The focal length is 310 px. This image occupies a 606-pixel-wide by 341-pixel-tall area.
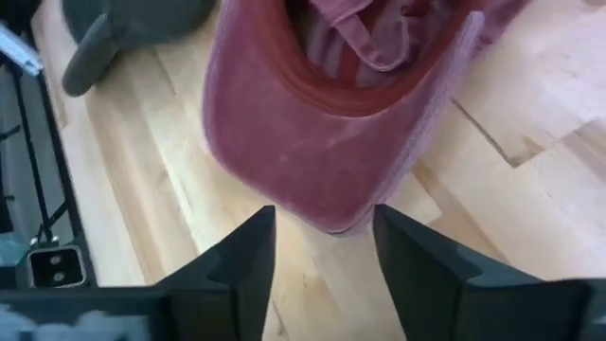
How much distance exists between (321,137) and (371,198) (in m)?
0.055

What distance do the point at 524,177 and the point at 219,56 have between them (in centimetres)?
19.7

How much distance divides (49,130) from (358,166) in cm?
44.1

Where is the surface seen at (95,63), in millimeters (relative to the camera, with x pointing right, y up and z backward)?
(-200, 103, -295)

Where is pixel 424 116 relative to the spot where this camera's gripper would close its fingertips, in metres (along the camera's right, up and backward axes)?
(0.049, 0.044, -0.039)

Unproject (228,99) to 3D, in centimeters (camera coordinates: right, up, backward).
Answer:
(-5.1, 4.9, -21.6)

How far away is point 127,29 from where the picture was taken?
26.6 cm

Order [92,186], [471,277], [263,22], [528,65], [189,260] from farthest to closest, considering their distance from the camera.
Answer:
[92,186] > [189,260] > [263,22] > [528,65] > [471,277]

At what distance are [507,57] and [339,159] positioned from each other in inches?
4.48

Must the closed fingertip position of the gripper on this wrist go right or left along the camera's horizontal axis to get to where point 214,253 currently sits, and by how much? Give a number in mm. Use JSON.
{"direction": "left", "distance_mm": 30}

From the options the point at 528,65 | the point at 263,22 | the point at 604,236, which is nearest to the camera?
the point at 604,236

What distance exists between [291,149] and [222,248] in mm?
155

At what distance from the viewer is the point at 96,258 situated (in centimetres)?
33.0

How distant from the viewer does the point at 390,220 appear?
9.4cm

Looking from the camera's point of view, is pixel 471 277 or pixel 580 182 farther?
pixel 580 182

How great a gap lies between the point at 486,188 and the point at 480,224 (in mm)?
20

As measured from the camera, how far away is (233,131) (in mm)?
224

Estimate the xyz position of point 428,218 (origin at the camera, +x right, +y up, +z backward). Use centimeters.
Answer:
(7.7, -2.9, -18.6)

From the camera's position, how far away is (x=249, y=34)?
204mm

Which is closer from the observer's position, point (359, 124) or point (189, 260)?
point (359, 124)

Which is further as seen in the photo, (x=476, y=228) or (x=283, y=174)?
(x=283, y=174)

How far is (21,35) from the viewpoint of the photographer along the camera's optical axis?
0.478m

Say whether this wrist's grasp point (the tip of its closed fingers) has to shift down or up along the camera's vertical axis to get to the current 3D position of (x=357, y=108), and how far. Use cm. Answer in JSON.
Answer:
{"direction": "up", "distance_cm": 5.9}

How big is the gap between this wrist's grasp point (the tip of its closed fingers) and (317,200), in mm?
102

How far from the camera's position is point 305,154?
0.717 ft

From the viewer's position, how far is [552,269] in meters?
0.156

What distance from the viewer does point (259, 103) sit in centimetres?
22.2
